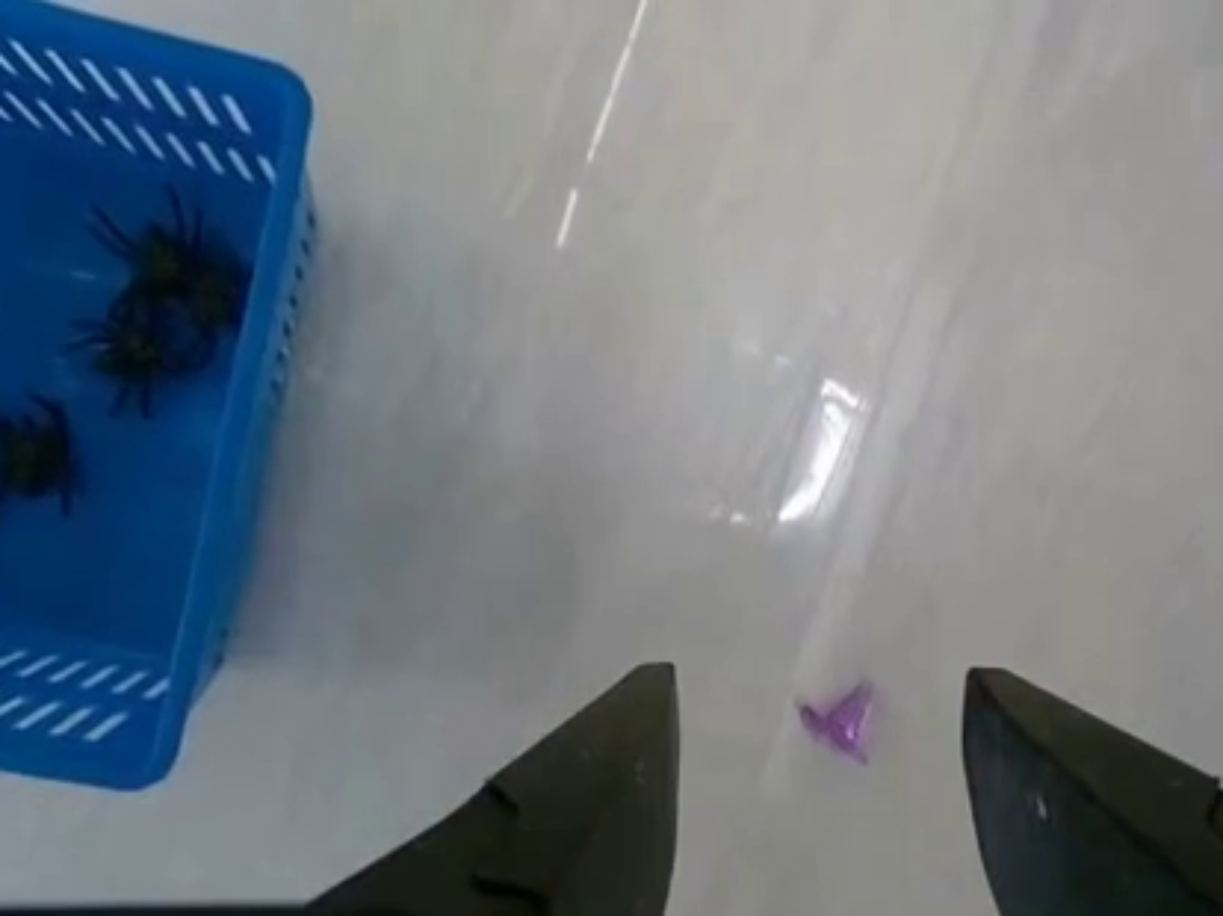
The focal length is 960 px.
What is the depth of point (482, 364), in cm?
25.8
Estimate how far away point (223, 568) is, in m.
0.210
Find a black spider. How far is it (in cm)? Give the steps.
Pixel: (128, 338)
Edges: (107, 376), (168, 316)
Apparent span = sqrt((168 - 107)^2 + (376 - 316)^2) = 86 px
Physical span ≈ 2.2 cm
Depth = focal length * physical span / apparent span = 960 * 2.2 / 86 = 24.6 cm
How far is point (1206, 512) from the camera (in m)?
0.290
